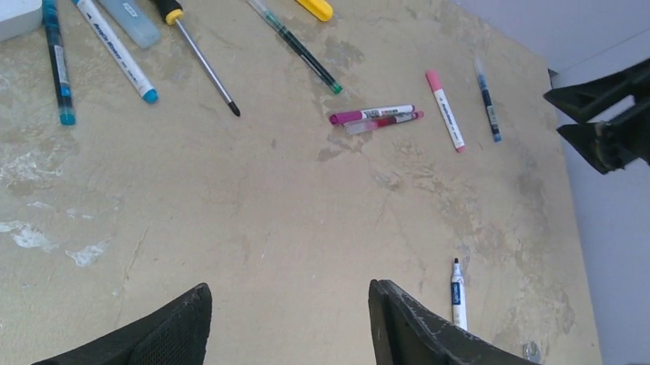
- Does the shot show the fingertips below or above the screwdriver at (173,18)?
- below
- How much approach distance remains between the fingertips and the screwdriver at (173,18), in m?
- approximately 0.282 meters
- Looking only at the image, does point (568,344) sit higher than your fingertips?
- no
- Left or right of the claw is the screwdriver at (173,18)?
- left
